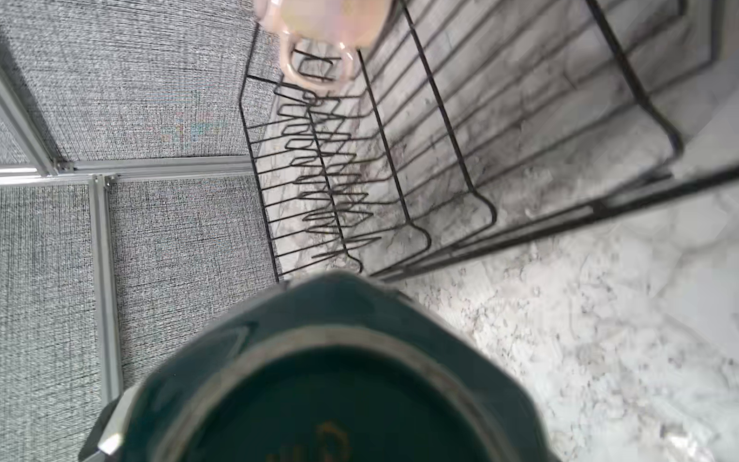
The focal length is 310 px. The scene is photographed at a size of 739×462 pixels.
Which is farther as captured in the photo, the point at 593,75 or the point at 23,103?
the point at 23,103

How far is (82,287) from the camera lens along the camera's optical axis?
601 mm

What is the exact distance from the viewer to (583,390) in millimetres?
246

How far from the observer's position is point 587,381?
9.58 inches

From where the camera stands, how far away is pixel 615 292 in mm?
223

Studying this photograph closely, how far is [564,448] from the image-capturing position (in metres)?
0.263

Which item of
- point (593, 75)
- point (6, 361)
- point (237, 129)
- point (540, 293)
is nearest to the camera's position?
point (593, 75)

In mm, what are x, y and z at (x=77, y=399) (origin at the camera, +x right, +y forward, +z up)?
(-570, 541, -310)

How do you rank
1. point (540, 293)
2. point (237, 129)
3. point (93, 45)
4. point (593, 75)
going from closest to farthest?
point (593, 75)
point (540, 293)
point (93, 45)
point (237, 129)

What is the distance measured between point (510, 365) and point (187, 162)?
0.849 metres

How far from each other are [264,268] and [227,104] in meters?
0.402

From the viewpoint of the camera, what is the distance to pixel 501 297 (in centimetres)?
28.7

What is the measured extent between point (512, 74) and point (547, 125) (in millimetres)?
47

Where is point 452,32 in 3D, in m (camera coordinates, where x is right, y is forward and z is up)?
(0.071, 0.287, 0.166)

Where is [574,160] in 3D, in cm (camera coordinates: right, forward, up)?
(13.4, 22.9, 4.4)

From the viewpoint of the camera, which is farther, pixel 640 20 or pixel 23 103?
pixel 23 103

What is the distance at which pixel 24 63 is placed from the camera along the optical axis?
440 mm

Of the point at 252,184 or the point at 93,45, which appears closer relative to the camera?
the point at 93,45

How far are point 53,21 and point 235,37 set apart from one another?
0.918 feet

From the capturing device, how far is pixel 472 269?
0.307m

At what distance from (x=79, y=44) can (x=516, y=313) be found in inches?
28.72

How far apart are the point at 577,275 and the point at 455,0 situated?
0.230 metres

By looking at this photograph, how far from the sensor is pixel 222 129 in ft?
2.488
